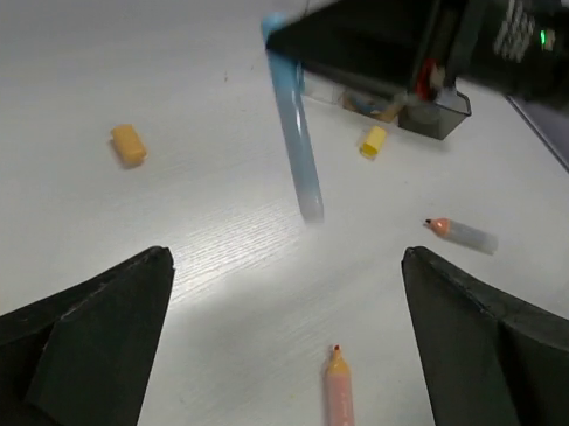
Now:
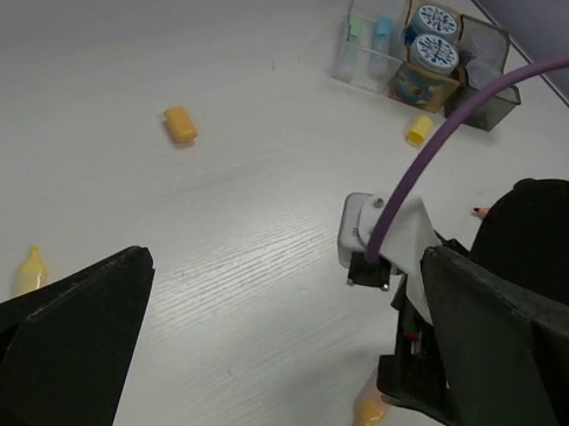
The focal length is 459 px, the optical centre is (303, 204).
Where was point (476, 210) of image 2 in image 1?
[428, 222]
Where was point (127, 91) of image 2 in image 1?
[71, 108]
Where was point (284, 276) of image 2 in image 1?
[237, 298]
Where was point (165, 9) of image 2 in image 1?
[111, 18]
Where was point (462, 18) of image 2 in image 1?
hidden
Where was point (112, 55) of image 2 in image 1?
[54, 69]
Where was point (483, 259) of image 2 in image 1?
moved
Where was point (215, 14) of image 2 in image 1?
[164, 22]
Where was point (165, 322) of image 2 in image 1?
hidden
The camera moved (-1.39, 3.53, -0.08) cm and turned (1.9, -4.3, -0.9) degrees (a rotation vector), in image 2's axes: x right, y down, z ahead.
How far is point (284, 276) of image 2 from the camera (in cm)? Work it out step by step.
In image 1: (237, 298)
Lens distortion: small
Without the rotation = (237, 298) rotated by (-1.9, 4.3, 0.9) degrees = (270, 312)
Parallax in y = 312 - 276 = 36 px
Pixels from centre = 312 - 204 = 108 px
Depth = (focal length * move down - pixels from centre * move ahead) / parallax = (459 * 3.53 - 108 * (-0.08)) / 36 = (1620.27 - (-8.64)) / 36 = 1628.91 / 36 = 45.2 cm
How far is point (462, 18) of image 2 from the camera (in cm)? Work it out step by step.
In image 1: hidden, so can't triangulate
Depth ~ 65.6 cm
